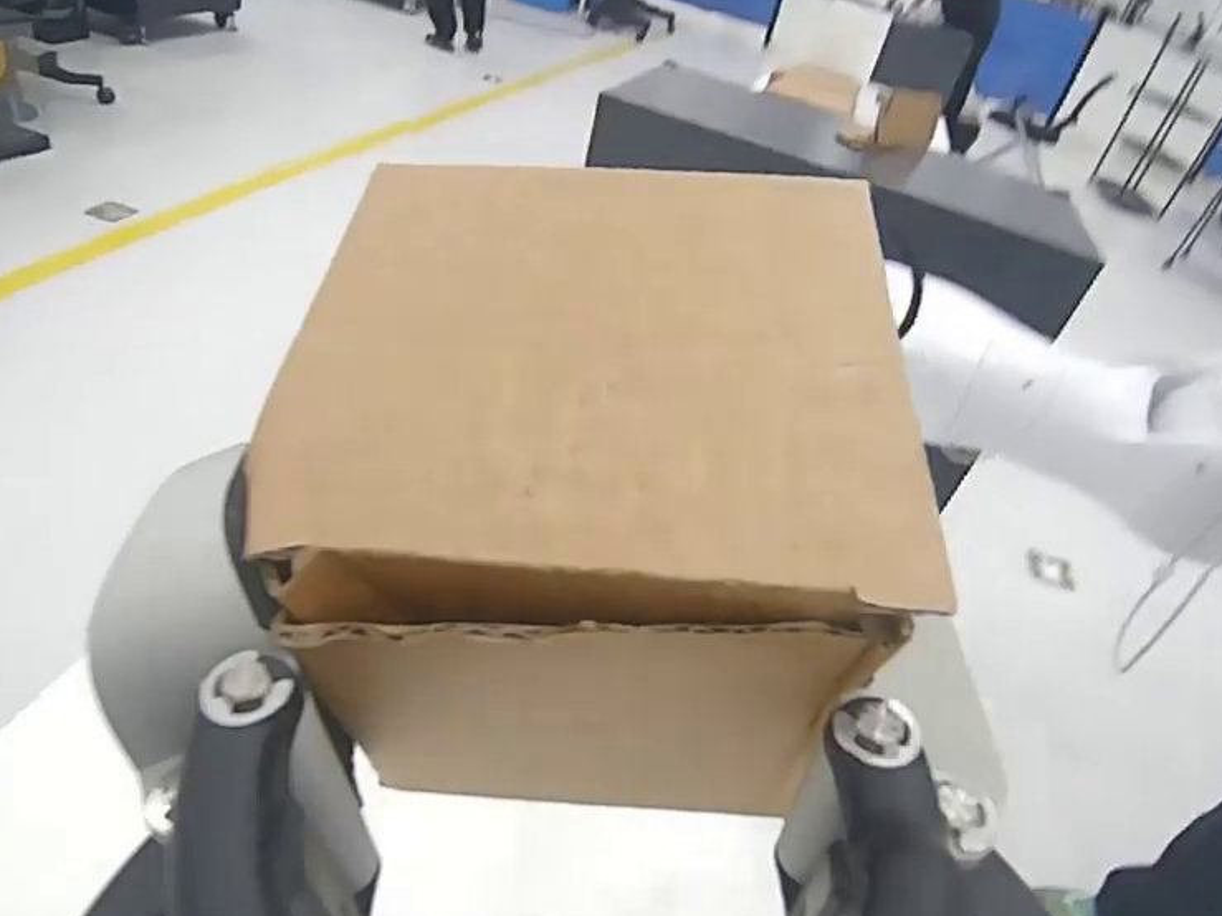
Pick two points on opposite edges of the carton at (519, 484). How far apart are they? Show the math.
Actual span: about 7.8 cm
Opposite edges: (246, 472), (935, 504)
Span in pixels = sqrt((935 - 246)^2 + (504 - 472)^2) = 690 px
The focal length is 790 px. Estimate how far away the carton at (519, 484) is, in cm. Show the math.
Distance = focal length * actual span / span in pixels = 790 * 7.8 / 690 = 8.9 cm
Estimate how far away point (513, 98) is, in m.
4.351
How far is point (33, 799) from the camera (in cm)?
47.2
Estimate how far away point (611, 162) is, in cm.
117.9
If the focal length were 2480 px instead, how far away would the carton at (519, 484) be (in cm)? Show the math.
Distance = focal length * actual span / span in pixels = 2480 * 7.8 / 690 = 28.0 cm
